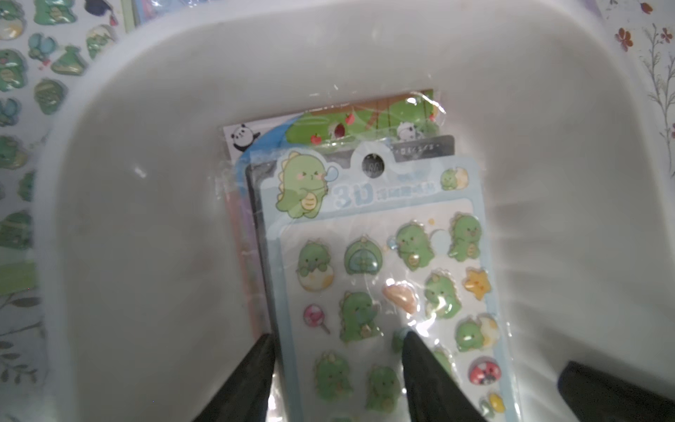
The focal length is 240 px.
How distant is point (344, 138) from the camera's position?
9.2cm

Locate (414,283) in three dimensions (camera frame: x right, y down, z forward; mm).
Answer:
(28, 25, 87)

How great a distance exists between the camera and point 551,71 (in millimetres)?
73

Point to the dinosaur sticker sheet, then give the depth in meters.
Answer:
(379, 255), 0.086 meters

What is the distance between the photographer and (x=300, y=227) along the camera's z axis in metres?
0.083

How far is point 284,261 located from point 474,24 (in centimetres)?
8.9

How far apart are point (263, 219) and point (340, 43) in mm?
57

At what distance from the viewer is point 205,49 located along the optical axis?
6.1cm

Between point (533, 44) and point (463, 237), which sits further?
point (463, 237)

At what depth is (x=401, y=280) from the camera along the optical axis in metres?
0.087

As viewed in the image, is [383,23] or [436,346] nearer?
[383,23]

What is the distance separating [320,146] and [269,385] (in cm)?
8.4

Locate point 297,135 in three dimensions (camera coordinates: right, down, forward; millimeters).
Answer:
(-15, -27, 90)

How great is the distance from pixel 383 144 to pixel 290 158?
35 millimetres

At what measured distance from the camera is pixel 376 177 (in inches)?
3.43

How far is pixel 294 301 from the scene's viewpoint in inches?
3.22

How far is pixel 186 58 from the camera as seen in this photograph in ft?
0.203
